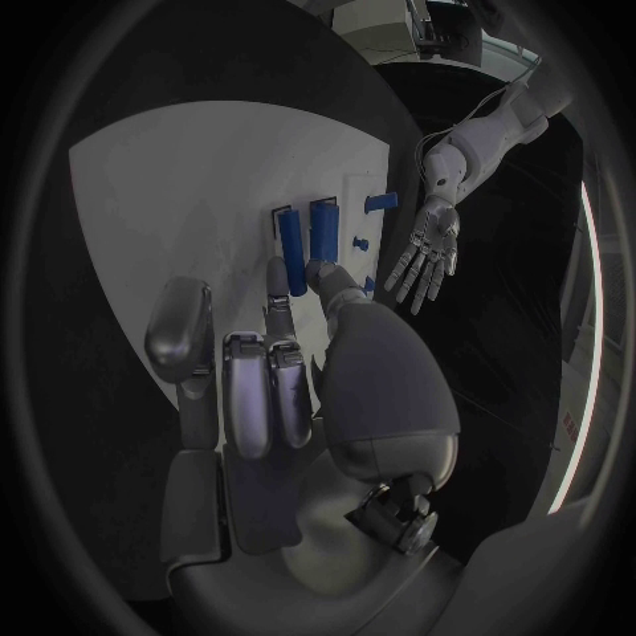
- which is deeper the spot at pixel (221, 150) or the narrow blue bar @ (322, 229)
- The narrow blue bar @ (322, 229).
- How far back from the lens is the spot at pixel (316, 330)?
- 0.24 meters.
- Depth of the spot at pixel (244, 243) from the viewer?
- 0.13 meters.
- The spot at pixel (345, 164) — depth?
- 0.18 meters.
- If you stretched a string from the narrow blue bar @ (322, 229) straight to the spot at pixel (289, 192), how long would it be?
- 0.04 meters.
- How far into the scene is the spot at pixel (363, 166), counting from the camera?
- 0.21 meters.
